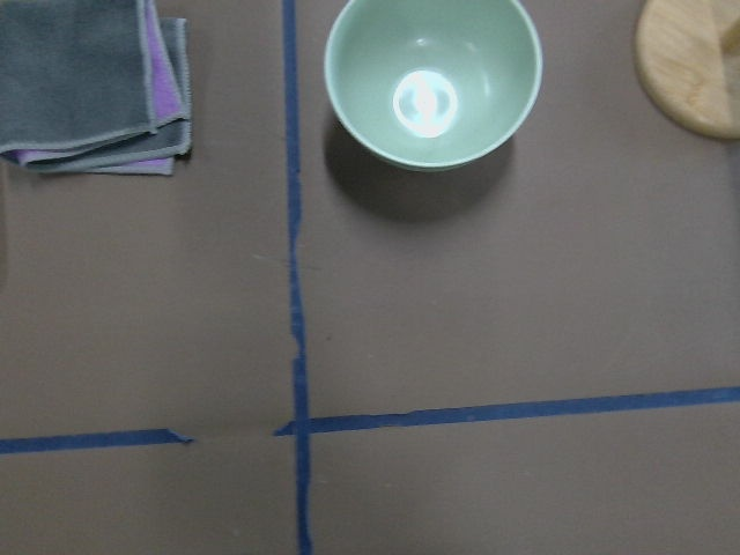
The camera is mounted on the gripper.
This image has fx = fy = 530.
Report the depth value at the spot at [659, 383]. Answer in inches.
14.4in
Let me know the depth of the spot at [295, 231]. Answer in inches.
14.5in
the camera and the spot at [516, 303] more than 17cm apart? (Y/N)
Y
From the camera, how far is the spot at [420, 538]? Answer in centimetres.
34.8cm
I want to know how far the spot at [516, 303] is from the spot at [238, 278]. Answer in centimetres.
19.1cm
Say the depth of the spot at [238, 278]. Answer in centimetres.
36.4cm
